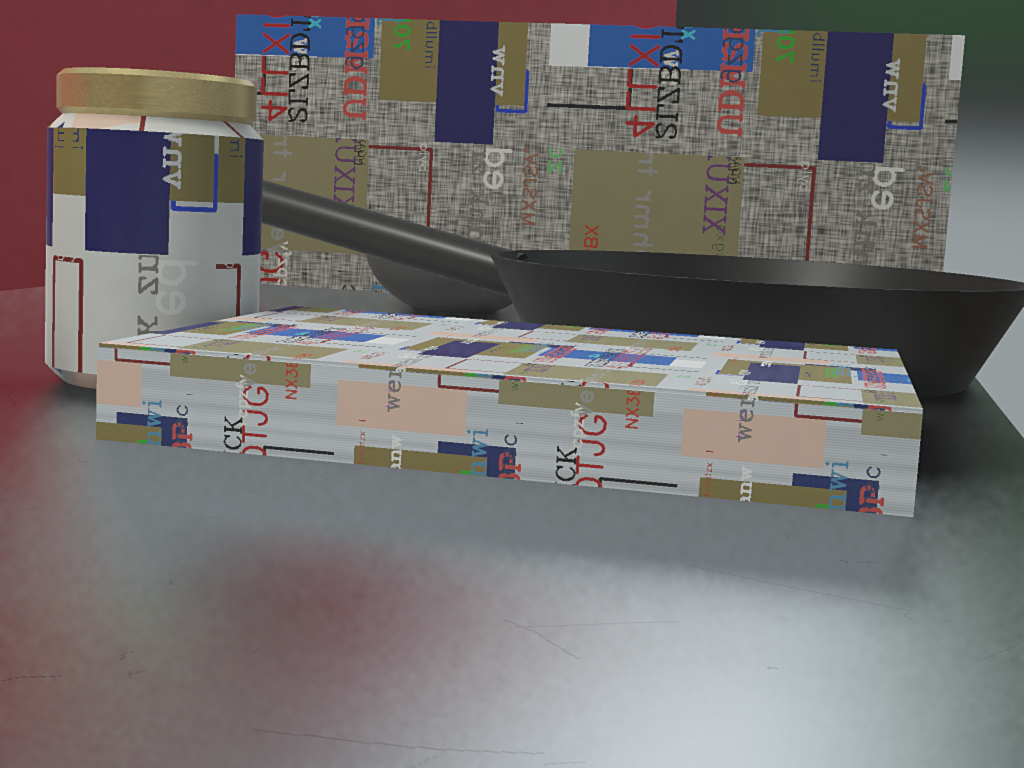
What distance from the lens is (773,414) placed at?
0.364m

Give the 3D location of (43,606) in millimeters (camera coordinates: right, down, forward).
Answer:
(-80, 38, 250)

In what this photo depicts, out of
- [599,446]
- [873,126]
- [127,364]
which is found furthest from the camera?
[873,126]

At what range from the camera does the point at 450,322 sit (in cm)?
51.5

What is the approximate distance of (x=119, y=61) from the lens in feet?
12.164

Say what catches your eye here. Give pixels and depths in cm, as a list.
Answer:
- jar (148,208): 47.9 cm

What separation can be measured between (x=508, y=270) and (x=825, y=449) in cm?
27.7

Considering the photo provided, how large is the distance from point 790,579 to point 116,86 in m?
0.294

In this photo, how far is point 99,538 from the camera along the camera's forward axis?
11.72 inches

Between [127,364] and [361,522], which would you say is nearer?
[361,522]

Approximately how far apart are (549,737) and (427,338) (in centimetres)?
26.5

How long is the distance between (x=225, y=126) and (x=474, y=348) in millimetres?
127

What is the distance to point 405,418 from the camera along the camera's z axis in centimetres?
38.5

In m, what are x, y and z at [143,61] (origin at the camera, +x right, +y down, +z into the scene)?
(-0.952, -0.833, 3.765)

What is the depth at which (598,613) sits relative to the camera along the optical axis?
0.264 meters

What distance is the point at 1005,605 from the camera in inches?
11.16

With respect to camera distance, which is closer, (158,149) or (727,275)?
(158,149)

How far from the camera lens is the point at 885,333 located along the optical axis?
0.554 meters
